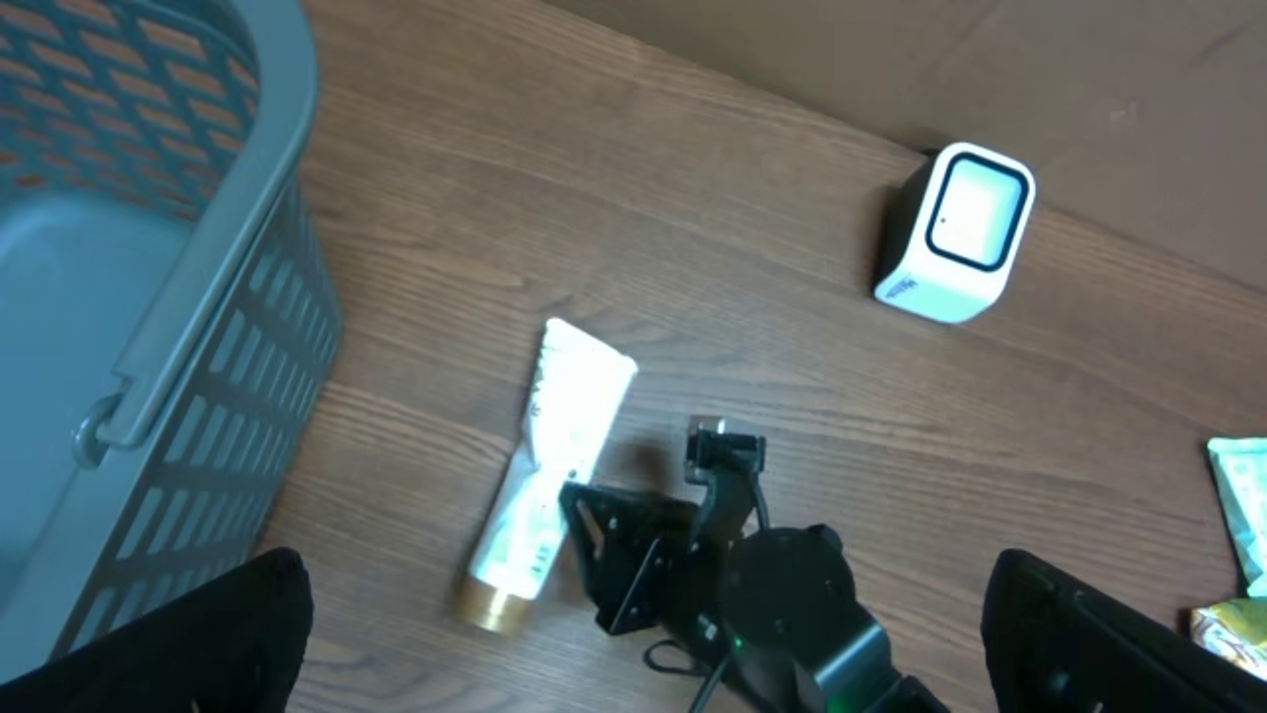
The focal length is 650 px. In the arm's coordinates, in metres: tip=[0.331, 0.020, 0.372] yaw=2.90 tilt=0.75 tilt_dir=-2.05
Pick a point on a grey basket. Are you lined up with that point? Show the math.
Grey basket: pixel (173, 319)
Going straight down, the gripper lands at: (521, 545)
Gap right in the picture ≈ -0.120 m
Gap up in the picture ≈ 0.068 m
Picture right, in the arm's axes = (cos(yaw), sin(yaw)) = (cos(2.90), sin(2.90)) = (-0.971, 0.239)
Picture up, in the arm's axes = (-sin(yaw), cos(yaw)) = (-0.239, -0.971)
Move = gap right * picture right + gap up * picture up = -0.120 * (-0.971, 0.239) + 0.068 * (-0.239, -0.971) = (0.100, -0.095) m
New position = tip + move = (0.331, 0.020) + (0.100, -0.095) = (0.431, -0.075) m
Length of the move = sqrt(0.100^2 + (-0.095)^2) = 0.138 m
Lined up (within 0.02 m)? 0.138 >= 0.02, so no
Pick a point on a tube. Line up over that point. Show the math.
Tube: pixel (583, 377)
Going straight down, the gripper lands at: (521, 545)
Gap right in the picture ≈ 0.038 m
Gap up in the picture ≈ 0.118 m
Picture right, in the arm's axes = (cos(yaw), sin(yaw)) = (cos(2.90), sin(2.90)) = (-0.971, 0.239)
Picture up, in the arm's axes = (-sin(yaw), cos(yaw)) = (-0.239, -0.971)
Move = gap right * picture right + gap up * picture up = 0.038 * (-0.971, 0.239) + 0.118 * (-0.239, -0.971) = (-0.065, -0.105) m
New position = tip + move = (0.331, 0.020) + (-0.065, -0.105) = (0.266, -0.085) m
Length of the move = sqrt((-0.065)^2 + (-0.105)^2) = 0.123 m
Lined up before the move (within 0.02 m)? 0.123 >= 0.02, so no
